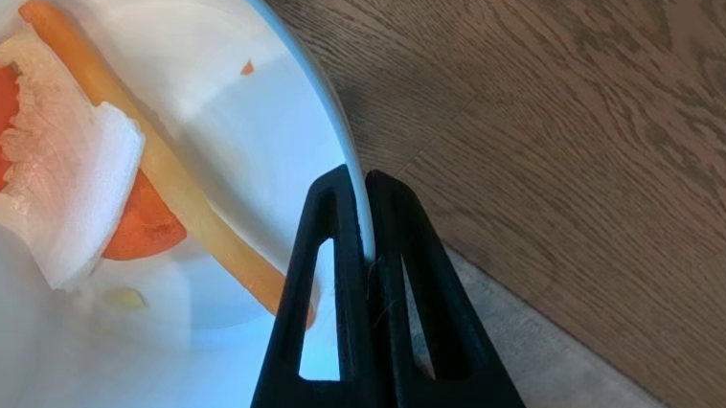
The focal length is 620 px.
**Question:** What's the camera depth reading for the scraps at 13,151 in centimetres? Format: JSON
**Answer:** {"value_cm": 14.5}

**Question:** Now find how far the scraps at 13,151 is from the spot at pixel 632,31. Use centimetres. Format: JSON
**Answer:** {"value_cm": 51.9}

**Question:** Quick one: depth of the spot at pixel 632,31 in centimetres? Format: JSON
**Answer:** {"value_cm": 53.8}

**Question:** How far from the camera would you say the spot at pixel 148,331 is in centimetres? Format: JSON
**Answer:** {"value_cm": 16.2}

